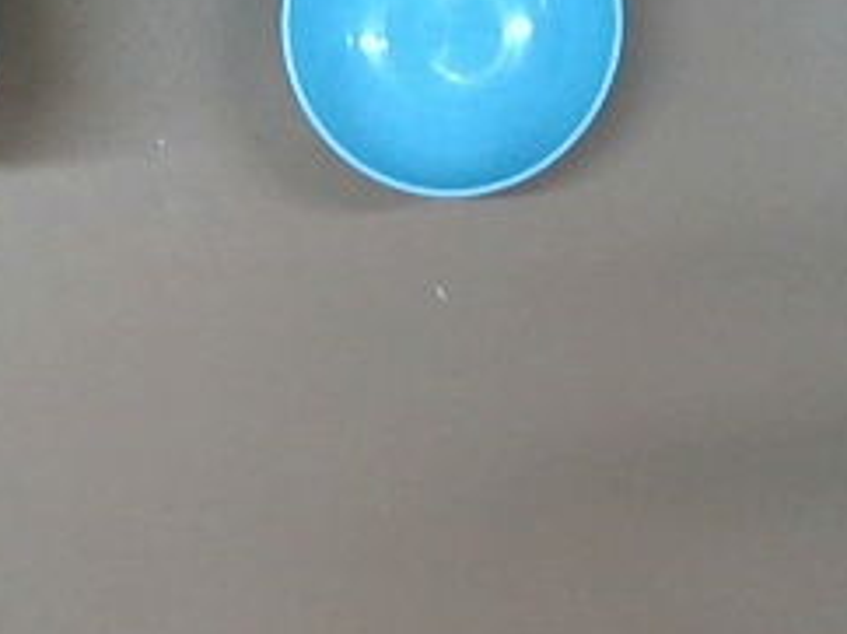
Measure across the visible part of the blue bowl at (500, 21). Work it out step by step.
Physical span ≈ 13.7 cm
Endpoints: (285, 21), (621, 21)
Span in the image = 621 − 285 = 336 px
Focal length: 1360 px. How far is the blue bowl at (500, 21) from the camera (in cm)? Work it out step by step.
Distance = focal length × physical span / span in the image = 1360 × 13.7 / 336 = 55.5 cm
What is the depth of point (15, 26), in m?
0.591
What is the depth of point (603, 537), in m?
0.635
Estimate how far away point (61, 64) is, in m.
0.595
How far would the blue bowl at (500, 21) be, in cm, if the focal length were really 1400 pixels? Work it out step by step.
Distance = focal length × physical span / span in the image = 1400 × 13.7 / 336 = 57.1 cm
